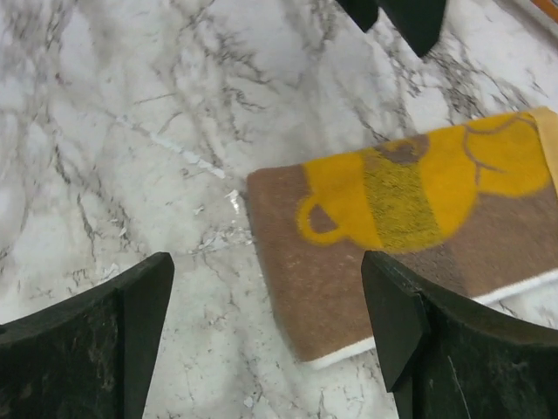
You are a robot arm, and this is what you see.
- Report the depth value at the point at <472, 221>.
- 0.274m
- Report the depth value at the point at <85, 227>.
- 0.246m
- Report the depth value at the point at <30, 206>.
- 0.245m
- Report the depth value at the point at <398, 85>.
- 0.326m
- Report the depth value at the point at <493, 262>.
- 0.266m
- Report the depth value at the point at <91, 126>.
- 0.270m
